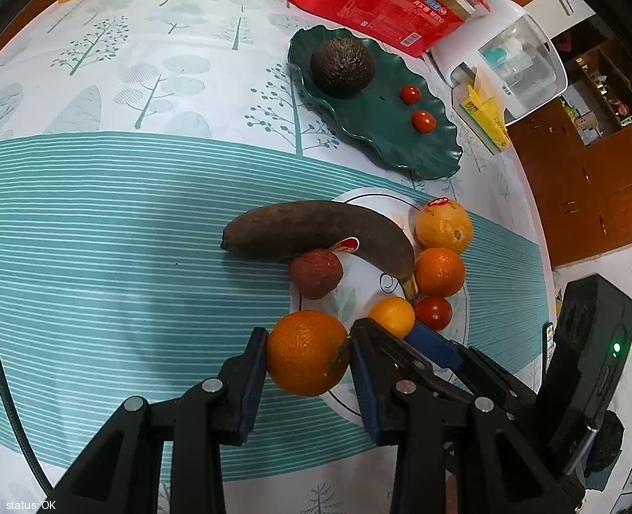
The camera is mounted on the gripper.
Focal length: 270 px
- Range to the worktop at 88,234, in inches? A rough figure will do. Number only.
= 5
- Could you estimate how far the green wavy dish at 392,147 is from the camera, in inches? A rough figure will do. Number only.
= 10
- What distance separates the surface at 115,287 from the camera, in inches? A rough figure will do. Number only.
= 5
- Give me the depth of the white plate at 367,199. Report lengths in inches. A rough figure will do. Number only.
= 9
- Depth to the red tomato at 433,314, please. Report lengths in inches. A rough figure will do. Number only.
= 7
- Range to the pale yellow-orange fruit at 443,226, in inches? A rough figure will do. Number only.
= 8
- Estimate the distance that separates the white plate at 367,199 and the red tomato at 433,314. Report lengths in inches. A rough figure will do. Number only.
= 4
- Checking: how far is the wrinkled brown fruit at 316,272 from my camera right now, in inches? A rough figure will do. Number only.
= 6
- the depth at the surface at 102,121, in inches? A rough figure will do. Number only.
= 5
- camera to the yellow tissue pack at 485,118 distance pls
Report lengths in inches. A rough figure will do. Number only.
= 15
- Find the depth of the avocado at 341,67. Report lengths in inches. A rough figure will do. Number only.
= 8
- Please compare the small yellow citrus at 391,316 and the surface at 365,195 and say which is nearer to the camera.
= small yellow citrus at 391,316
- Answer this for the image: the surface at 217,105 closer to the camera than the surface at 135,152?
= No.
